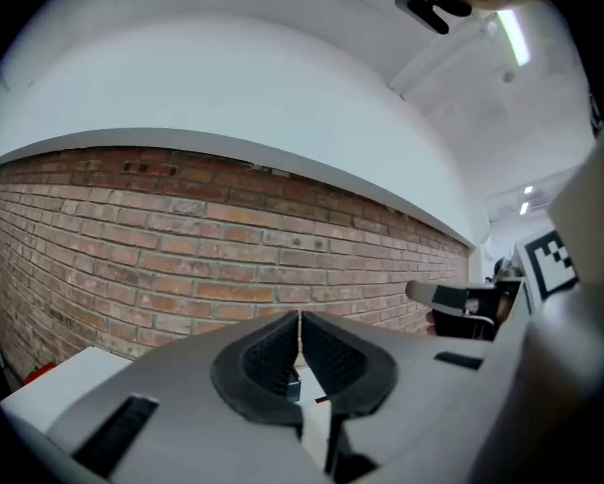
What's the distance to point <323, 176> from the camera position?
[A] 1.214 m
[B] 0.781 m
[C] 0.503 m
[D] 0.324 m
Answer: C
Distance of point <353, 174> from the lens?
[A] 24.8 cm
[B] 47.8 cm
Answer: B
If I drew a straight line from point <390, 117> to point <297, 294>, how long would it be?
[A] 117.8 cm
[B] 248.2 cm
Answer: A
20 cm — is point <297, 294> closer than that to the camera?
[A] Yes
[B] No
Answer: B
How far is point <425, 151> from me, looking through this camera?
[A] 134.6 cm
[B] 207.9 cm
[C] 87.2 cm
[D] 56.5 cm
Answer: C
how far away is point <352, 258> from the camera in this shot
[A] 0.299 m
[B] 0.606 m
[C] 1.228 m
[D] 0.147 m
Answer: B
